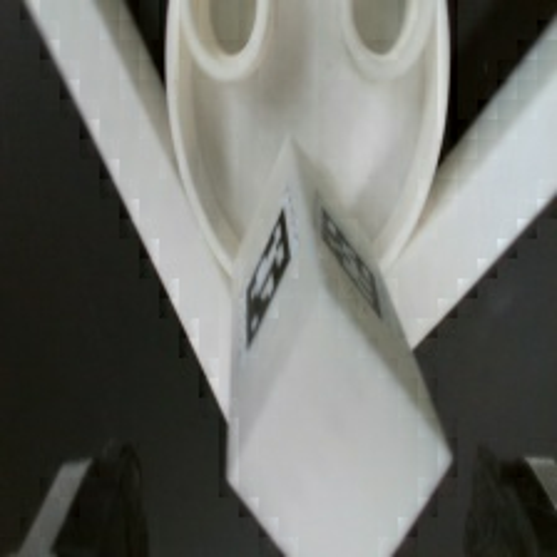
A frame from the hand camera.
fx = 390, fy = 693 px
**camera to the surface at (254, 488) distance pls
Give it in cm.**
8.8

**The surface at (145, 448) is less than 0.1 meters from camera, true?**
No

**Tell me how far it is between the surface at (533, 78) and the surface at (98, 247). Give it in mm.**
188

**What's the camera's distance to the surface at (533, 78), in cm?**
14.4

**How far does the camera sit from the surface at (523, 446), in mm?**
186

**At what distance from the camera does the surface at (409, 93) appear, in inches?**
6.1

